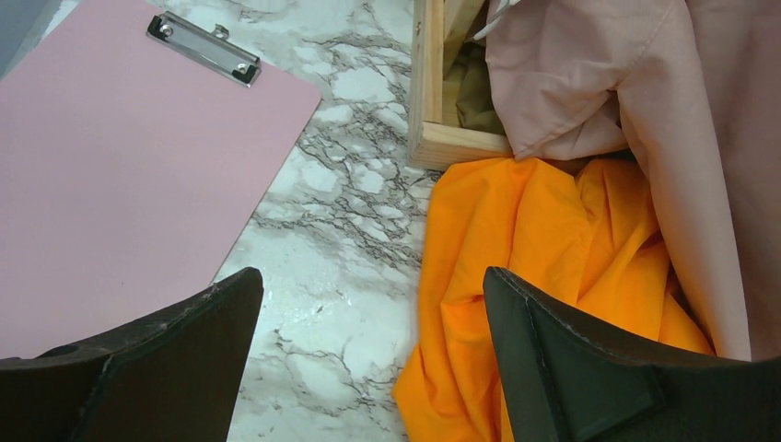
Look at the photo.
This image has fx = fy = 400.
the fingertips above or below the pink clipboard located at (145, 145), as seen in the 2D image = Below.
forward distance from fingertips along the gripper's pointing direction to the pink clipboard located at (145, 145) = 173 mm.
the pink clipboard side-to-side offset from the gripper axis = 191 mm left.
